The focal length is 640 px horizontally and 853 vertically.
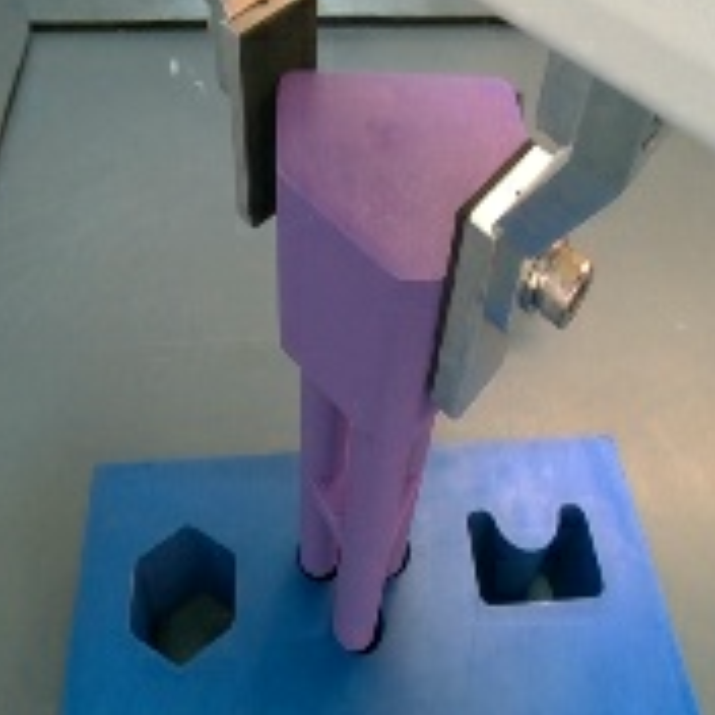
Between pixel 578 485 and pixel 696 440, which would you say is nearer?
pixel 578 485

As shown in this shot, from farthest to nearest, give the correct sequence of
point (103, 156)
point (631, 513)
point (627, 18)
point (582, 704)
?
point (103, 156)
point (631, 513)
point (582, 704)
point (627, 18)

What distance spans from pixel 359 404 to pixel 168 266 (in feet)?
0.886

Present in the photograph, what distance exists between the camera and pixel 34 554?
29.3cm

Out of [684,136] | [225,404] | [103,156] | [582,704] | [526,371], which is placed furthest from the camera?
[684,136]

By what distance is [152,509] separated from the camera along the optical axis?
9.99 inches

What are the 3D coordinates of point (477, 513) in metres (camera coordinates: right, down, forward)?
(0.050, 0.049, 0.266)

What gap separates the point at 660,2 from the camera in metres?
0.064

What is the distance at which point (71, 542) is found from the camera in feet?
0.975

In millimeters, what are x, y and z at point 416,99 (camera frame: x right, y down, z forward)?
(13, -44, 149)

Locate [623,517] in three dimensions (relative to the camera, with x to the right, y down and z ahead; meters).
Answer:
(0.110, 0.050, 0.267)

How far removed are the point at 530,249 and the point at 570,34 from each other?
1.83 inches

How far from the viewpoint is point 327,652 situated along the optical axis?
0.756ft

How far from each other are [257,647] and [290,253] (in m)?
0.129

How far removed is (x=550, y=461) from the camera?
279 mm

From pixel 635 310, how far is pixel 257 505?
0.857ft

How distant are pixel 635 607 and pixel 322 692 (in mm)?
124

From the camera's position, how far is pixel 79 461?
1.051ft

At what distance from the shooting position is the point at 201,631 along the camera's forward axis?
0.895ft

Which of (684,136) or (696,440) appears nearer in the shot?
(696,440)

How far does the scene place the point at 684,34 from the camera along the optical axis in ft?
0.208

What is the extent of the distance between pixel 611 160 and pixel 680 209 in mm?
402

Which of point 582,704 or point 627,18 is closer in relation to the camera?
point 627,18
